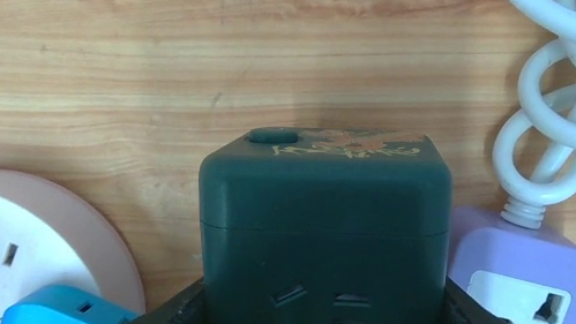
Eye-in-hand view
### hey, in this photo is the purple power strip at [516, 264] on the left or right side of the dark green adapter?
right

### Which way does the purple power strip have to go in the picture to reach the dark green adapter? Up or down?
up

### To get the dark green adapter over to the purple power strip, would it have to move closer to the camera or farther from the camera?
farther

